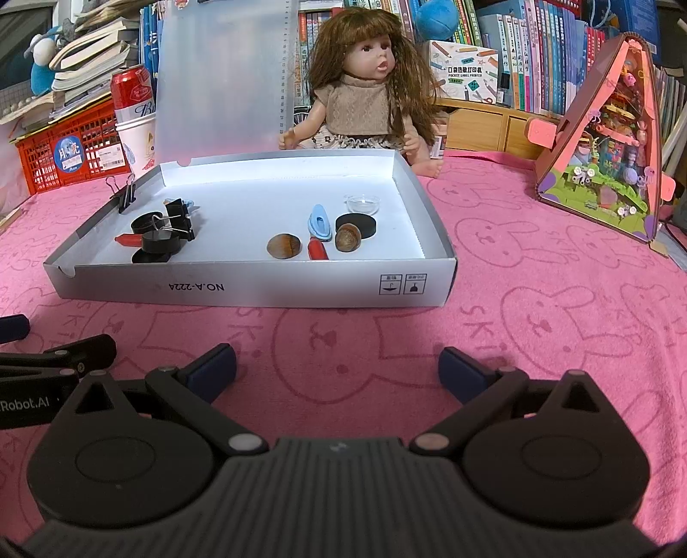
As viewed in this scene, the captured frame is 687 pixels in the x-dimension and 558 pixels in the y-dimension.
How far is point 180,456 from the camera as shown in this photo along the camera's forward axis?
48mm

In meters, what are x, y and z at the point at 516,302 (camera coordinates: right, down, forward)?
(0.118, 0.019, 0.190)

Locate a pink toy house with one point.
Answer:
(610, 142)

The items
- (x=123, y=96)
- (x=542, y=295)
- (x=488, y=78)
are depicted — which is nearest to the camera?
(x=542, y=295)

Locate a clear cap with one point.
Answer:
(364, 202)

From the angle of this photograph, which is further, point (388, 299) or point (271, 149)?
point (271, 149)

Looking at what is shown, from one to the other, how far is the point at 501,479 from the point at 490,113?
1.703ft

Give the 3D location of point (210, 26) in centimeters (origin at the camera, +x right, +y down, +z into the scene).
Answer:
(-19.4, -37.0, 34.3)

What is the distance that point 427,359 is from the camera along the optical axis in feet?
0.516

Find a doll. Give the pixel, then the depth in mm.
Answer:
(365,95), 360 mm

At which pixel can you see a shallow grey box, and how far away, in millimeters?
(258, 288), 175 millimeters

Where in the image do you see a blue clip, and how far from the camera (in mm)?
[320,221], 251 mm

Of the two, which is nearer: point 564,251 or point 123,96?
point 564,251

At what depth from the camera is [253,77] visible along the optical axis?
375mm

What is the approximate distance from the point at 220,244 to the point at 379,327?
14.5 cm

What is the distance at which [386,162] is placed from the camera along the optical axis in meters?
0.346

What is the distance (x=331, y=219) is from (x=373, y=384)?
16.1 cm

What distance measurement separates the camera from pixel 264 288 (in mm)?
175

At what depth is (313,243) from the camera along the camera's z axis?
22.4 centimetres

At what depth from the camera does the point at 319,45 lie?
1.072 feet

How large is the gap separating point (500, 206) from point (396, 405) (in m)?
0.263

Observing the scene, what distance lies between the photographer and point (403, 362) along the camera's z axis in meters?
0.157
